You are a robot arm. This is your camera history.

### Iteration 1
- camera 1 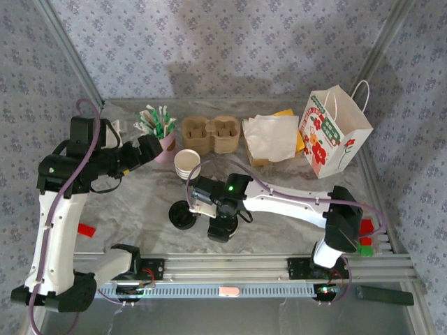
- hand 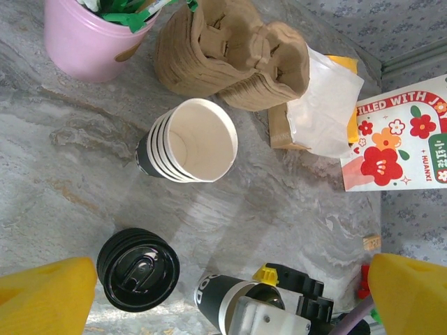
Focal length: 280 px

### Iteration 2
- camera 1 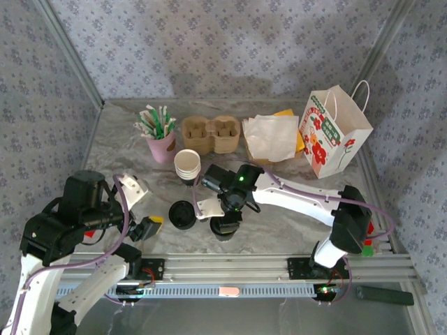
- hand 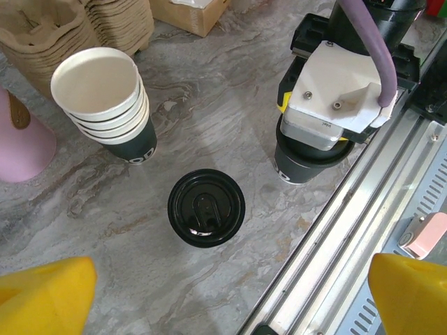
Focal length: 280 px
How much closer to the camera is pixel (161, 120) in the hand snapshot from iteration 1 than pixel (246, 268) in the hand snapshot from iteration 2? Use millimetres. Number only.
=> 64
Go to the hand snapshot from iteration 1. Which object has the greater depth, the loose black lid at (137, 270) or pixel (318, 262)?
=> pixel (318, 262)
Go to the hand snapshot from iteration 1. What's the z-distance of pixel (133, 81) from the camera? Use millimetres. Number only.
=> 417
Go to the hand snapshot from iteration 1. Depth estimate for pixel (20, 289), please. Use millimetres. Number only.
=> 69
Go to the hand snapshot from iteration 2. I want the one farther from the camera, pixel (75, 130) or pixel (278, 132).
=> pixel (75, 130)
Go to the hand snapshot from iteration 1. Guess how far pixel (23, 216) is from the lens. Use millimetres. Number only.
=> 328
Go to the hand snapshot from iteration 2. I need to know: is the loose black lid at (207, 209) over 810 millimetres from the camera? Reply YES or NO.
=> NO
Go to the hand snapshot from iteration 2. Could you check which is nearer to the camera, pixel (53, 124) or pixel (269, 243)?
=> pixel (269, 243)
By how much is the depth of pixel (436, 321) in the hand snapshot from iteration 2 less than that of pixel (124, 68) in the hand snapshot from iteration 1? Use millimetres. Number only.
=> 346
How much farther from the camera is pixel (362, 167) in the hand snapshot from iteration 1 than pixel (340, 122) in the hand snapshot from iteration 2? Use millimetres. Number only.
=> 469
